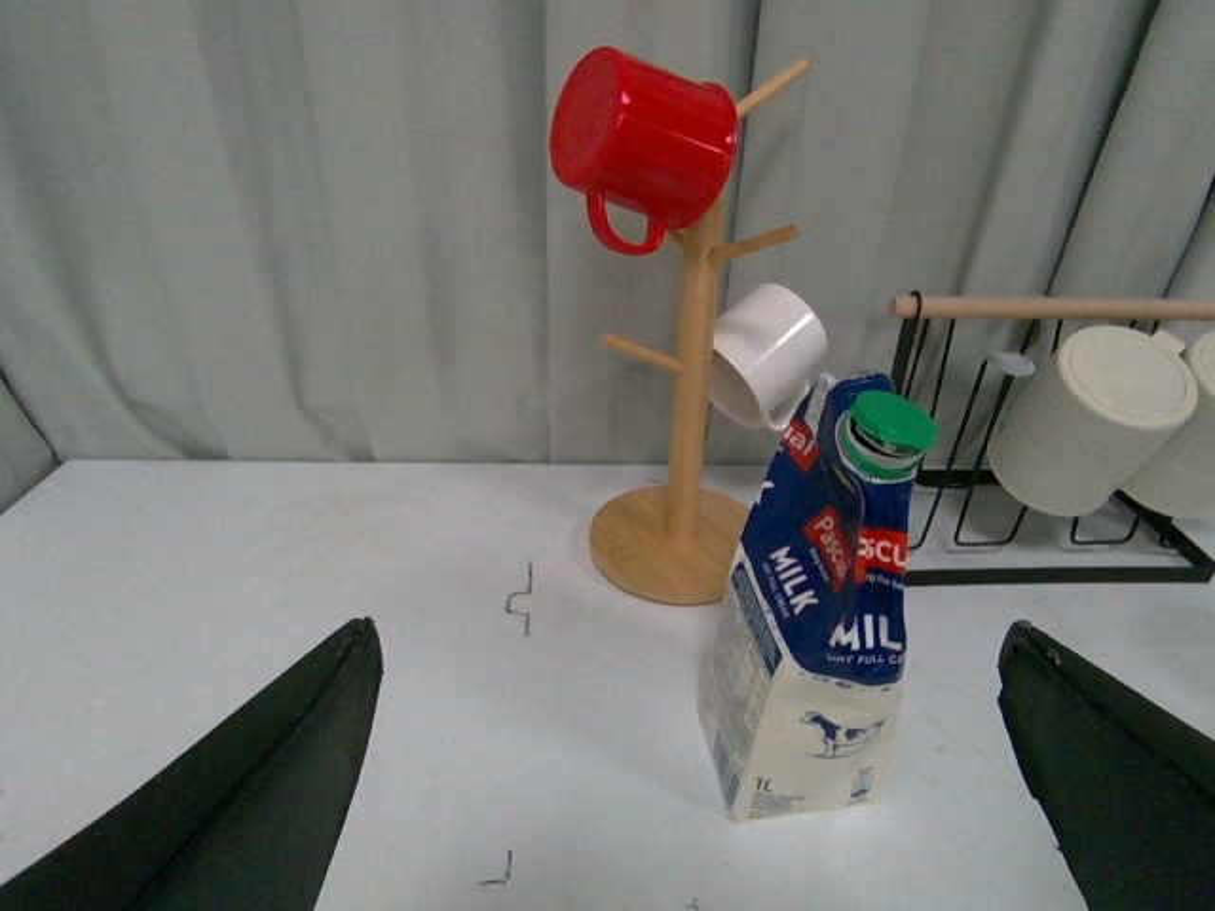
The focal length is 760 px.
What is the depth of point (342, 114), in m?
0.452
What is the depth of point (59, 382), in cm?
58.1
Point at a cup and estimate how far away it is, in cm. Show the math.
Position in the image: (642, 141)
Opposite edges: (606, 243), (667, 70)
Size in the image = √((667 - 606)² + (243 - 70)²) = 183 px
Real size ≈ 8.4 cm
Depth = focal length · real size / size in the image = 760 · 8.4 / 183 = 34.9 cm
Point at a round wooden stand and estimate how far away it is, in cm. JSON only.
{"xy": [659, 568], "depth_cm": 50.5}
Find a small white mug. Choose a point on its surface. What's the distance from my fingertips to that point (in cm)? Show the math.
Where the fingertips would meet: at (674, 626), depth ≈ 10.2 cm
Small white mug: at (1115, 393), depth ≈ 41.8 cm
Ahead = object depth - fingertip depth = 41.8 - 10.2 = 31.6 cm
Right of the fingertips ≈ 27.4 cm
Down from the fingertips ≈ -6.2 cm
Total distance = √(ahead² + right² + down²) = √(31.6² + 27.4² + (-6.2)²) = 42.3 cm
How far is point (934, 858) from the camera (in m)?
0.347
